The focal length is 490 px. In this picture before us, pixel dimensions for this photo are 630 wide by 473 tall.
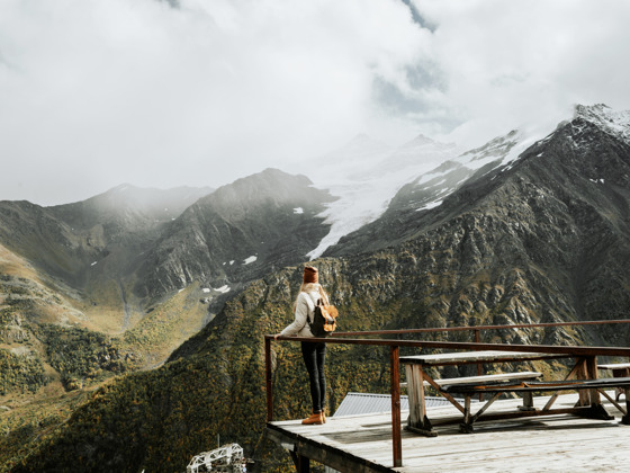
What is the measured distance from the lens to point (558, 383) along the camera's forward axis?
6.24 metres

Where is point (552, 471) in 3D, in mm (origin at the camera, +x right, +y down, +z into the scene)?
(2270, 2247, 4714)

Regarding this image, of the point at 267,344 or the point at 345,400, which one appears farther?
the point at 345,400

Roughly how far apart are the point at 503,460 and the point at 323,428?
290 cm

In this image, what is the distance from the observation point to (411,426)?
22.6 ft

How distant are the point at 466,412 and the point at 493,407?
2.52 m

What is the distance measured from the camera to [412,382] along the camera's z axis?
265 inches

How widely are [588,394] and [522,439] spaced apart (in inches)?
89.1

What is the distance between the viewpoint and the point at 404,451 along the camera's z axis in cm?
564

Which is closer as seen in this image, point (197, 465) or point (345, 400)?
point (345, 400)

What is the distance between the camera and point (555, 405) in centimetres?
872

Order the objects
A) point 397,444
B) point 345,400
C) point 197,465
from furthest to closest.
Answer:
point 197,465 → point 345,400 → point 397,444

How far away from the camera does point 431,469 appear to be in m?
4.80

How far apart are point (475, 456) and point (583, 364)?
109 inches

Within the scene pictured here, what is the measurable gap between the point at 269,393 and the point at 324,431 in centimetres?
136

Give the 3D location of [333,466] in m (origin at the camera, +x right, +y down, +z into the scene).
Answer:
(0.22, 2.72, 5.78)

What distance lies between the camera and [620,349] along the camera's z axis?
3225 mm

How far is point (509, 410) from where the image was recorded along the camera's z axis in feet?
26.2

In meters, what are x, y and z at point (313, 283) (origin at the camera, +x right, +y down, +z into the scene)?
(-0.03, 0.74, 7.64)

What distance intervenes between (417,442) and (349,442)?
85 centimetres

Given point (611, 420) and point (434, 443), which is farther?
point (611, 420)

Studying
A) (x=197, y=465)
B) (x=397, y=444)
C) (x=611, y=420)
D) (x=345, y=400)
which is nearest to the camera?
(x=397, y=444)

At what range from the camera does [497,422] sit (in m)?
7.29
